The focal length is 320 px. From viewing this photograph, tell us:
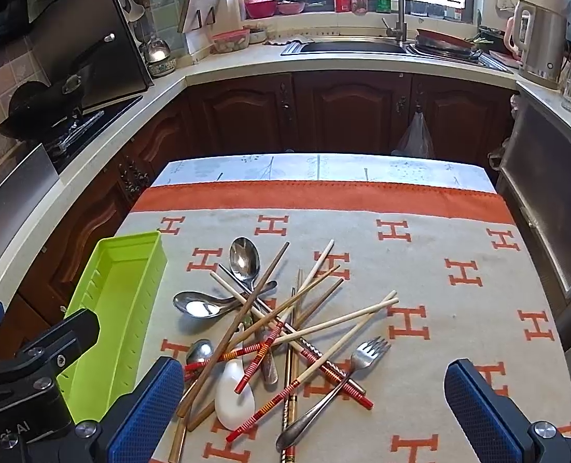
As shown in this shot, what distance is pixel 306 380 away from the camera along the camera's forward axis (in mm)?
295

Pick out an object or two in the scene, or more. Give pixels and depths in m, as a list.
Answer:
- metal fork (364, 352): 0.292 m
- white ceramic spoon (233, 396): 0.273 m

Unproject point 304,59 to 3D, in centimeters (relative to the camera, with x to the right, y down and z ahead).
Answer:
(4.7, -52.4, 86.5)

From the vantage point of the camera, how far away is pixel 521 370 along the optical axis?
0.25m

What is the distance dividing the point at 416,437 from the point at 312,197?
375mm

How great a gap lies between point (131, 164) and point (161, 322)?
0.52 metres

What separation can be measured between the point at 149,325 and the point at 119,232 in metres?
0.23

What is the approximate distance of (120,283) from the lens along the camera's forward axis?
0.42 metres

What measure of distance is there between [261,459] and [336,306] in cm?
18.9

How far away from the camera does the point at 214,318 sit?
365mm

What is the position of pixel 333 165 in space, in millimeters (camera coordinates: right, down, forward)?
(86, -124, 579)

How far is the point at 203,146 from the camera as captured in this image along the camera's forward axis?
3.664 feet

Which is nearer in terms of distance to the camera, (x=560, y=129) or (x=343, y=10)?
(x=560, y=129)

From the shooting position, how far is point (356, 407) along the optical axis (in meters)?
0.27

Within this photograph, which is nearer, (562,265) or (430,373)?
(430,373)

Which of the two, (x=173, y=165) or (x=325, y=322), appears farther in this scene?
(x=173, y=165)

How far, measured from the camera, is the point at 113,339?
1.162 feet

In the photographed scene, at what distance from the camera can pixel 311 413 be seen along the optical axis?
10.28 inches
